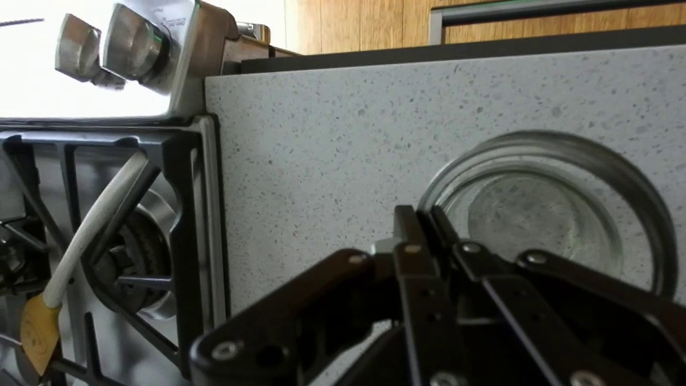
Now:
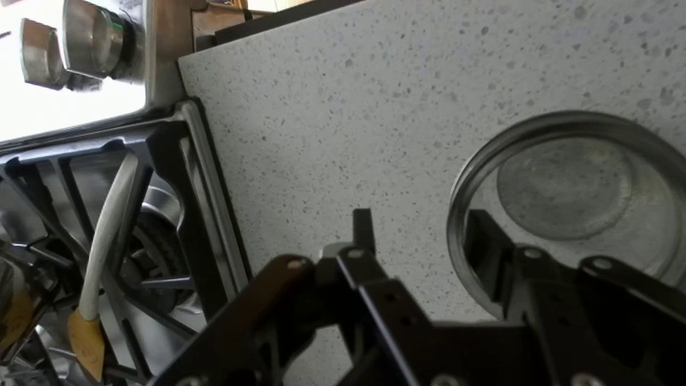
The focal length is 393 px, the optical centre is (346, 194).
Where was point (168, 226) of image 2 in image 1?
[153, 228]
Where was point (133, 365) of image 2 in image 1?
[82, 362]
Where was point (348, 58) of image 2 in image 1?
[361, 108]
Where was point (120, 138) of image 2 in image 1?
[135, 137]
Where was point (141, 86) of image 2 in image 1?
[167, 94]
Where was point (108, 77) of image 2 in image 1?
[136, 80]
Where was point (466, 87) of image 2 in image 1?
[457, 152]
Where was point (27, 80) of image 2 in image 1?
[57, 68]
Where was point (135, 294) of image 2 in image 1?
[105, 289]
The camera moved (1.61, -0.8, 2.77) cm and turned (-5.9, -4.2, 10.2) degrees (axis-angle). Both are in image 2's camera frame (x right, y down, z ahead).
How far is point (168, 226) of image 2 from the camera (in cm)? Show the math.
Match in image 1: (153, 228)
Lens distortion: small
With the camera's turn undone = (153, 228) rotated by (5.9, 4.2, -10.2) degrees = (194, 217)
Disparity in x = 194 - 168 = 26 px
Pixels from centre = 194 - 346 = -152 px
Depth = (focal length * move right - pixels from centre * move ahead) / disparity = (393 * 1.61 - (-152) * 2.77) / 26 = (632.73 - (-421.04)) / 26 = 1053.77 / 26 = 40.5 cm
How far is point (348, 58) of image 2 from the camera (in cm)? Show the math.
Match in image 1: (361, 108)
Lens distortion: small
With the camera's turn undone = (361, 108) rotated by (5.9, 4.2, -10.2) degrees = (371, 60)
Disparity in x = 371 - 348 = 23 px
Pixels from centre = 371 - 346 = 25 px
Depth = (focal length * move right - pixels from centre * move ahead) / disparity = (393 * 1.61 - 25 * 2.77) / 23 = (632.73 - 69.25) / 23 = 563.48 / 23 = 24.5 cm
